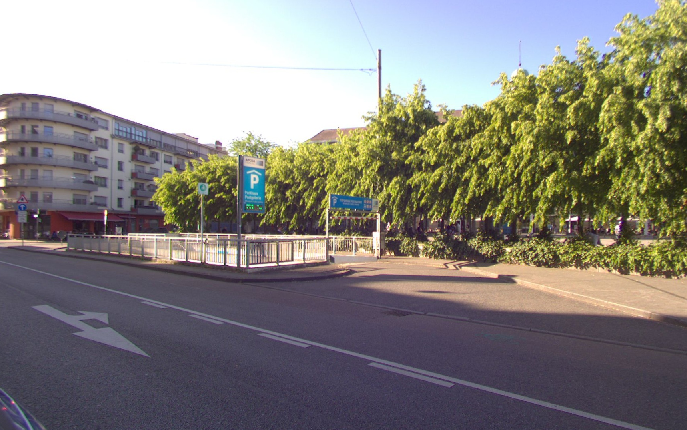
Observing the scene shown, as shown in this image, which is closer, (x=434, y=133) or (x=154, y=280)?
(x=154, y=280)

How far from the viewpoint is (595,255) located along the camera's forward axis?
1297 centimetres

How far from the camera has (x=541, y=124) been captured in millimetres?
13359

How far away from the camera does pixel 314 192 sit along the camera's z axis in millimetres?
26693

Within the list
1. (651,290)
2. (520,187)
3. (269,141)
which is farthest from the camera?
(269,141)

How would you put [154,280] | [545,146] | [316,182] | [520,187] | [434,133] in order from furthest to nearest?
[316,182] > [434,133] > [520,187] > [545,146] > [154,280]

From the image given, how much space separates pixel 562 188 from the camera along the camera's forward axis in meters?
12.4

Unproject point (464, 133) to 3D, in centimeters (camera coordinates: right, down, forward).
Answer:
(500, -324, 1649)

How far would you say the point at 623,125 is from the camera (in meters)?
11.2

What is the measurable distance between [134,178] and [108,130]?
7.93 metres

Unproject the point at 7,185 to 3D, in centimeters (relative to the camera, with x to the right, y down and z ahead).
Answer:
(-4229, -365, 4997)

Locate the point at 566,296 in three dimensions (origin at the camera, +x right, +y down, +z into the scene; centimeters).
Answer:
(516, 184, 922)

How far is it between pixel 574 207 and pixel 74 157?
61660 millimetres

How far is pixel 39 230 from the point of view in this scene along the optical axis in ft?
192

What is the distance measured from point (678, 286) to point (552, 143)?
5765 mm

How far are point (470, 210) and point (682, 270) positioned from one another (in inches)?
275

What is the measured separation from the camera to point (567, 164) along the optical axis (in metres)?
12.8

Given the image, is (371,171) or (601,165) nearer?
(601,165)

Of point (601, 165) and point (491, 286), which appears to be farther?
point (601, 165)

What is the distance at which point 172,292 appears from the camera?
10.0 m

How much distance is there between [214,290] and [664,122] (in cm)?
1204

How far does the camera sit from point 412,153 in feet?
63.2

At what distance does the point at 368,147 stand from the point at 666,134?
1171 centimetres
